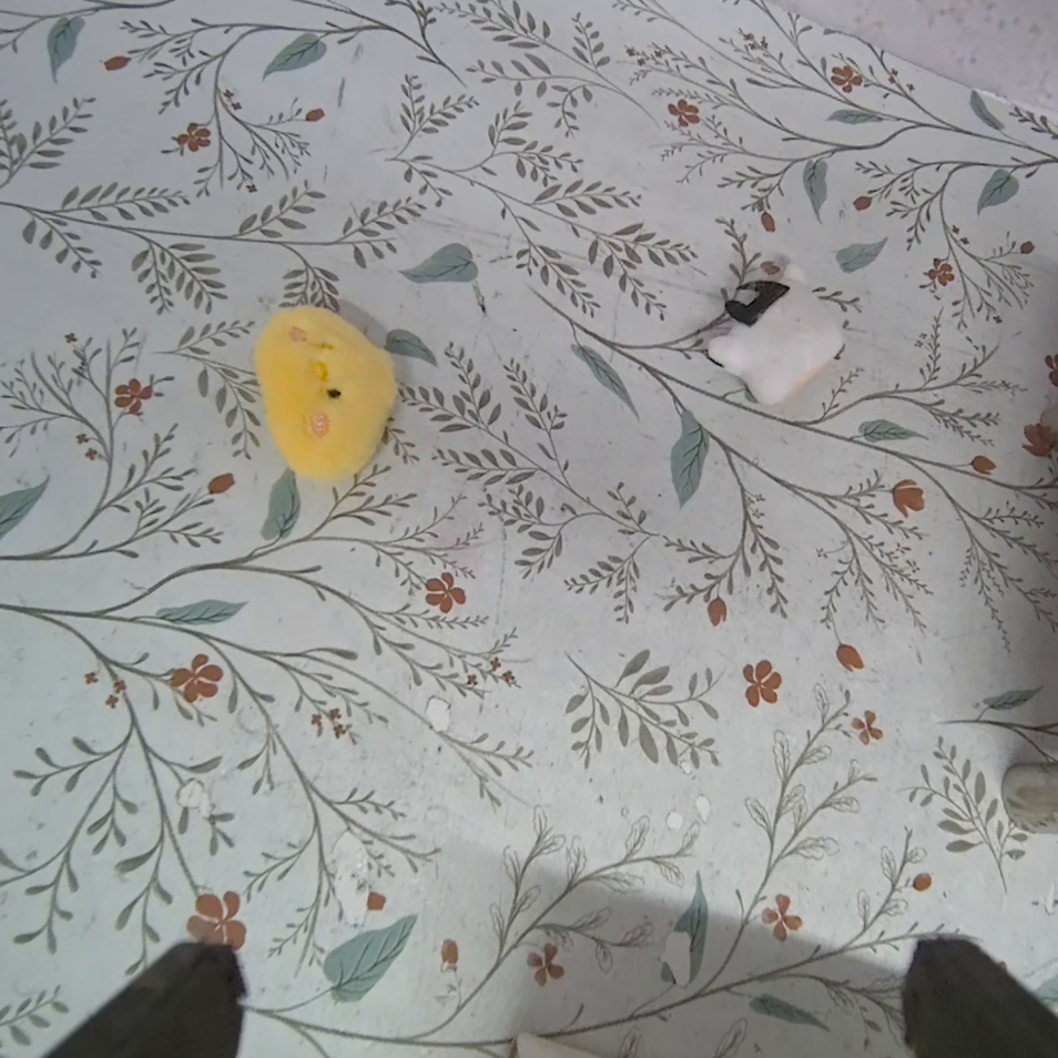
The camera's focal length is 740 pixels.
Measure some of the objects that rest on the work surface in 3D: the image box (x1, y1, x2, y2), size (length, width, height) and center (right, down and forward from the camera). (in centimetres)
yellow plush toy: [256, 307, 397, 481]; [5.3, 5.0, 2.8]; [-7.6, -4.3, 28.6] cm
white plush toy: [708, 268, 844, 406]; [4.5, 4.5, 2.6]; [10.1, -7.1, 30.7] cm

